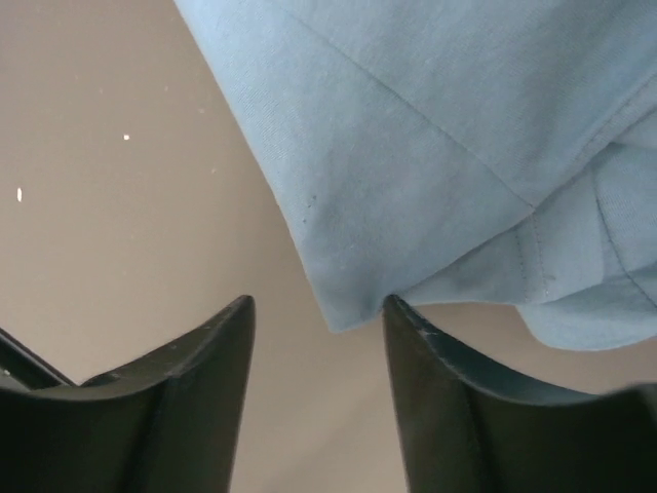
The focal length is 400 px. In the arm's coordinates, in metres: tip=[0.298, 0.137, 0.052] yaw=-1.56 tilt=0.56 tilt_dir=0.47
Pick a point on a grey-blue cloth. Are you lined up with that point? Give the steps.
Grey-blue cloth: pixel (430, 123)
Going straight down, the gripper lands at: (321, 299)
Gap right in the image: about 0.034 m
Gap up in the image: about 0.066 m
Image right, in the arm's axes = (cos(yaw), sin(yaw)) = (cos(-1.56), sin(-1.56)) = (0.011, -1.000)
Image up, in the arm's axes = (-sin(yaw), cos(yaw)) = (1.000, 0.011)
Move = gap right * image right + gap up * image up = 0.034 * (0.011, -1.000) + 0.066 * (1.000, 0.011) = (0.066, -0.033) m
Goal = tip + move = (0.298, 0.137) + (0.066, -0.033) = (0.364, 0.104) m
Distance to move = sqrt(0.066^2 + (-0.033)^2) = 0.074 m
Lined up (within 0.02 m)? 0.074 >= 0.02, so no
